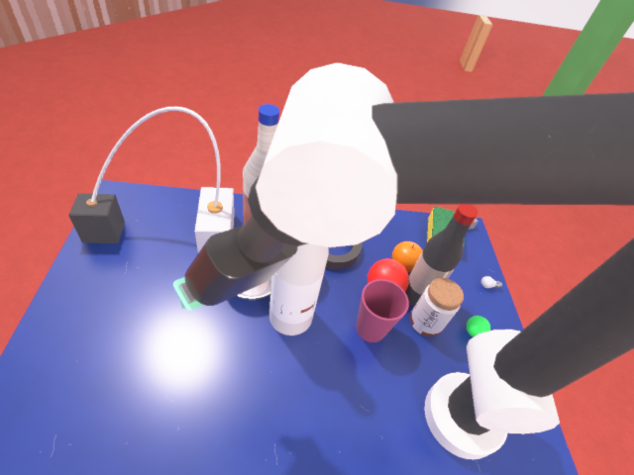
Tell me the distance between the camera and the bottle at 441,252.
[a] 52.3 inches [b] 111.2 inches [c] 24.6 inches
c
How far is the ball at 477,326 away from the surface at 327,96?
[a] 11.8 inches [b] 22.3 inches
b
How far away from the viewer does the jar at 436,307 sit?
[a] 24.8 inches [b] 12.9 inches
a
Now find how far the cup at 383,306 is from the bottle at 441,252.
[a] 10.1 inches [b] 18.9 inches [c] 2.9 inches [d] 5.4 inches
d
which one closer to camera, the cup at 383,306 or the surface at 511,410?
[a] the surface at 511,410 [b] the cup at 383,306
a
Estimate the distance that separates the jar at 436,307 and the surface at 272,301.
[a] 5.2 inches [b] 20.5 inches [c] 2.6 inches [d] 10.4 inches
d
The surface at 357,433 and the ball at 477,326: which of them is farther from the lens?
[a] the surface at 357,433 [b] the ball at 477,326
b
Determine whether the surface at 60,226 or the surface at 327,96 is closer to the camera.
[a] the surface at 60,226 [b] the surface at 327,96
b
